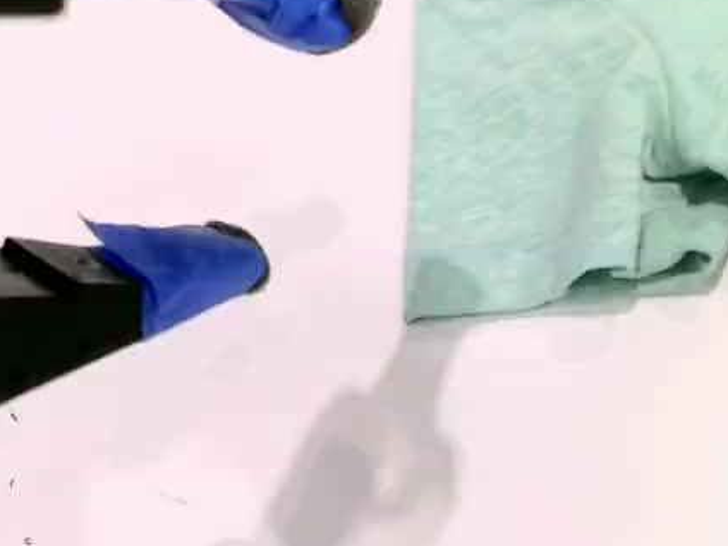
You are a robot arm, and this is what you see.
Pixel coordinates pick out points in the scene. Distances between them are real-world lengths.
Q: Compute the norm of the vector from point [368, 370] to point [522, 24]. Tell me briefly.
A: Around 7.4 cm.
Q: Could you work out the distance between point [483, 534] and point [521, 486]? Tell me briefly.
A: roughly 1.1 cm
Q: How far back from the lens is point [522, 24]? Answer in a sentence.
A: The depth is 13.4 cm.
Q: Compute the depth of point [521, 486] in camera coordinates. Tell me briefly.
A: 11.9 cm.
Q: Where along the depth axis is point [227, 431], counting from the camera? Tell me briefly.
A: Depth: 16.0 cm.
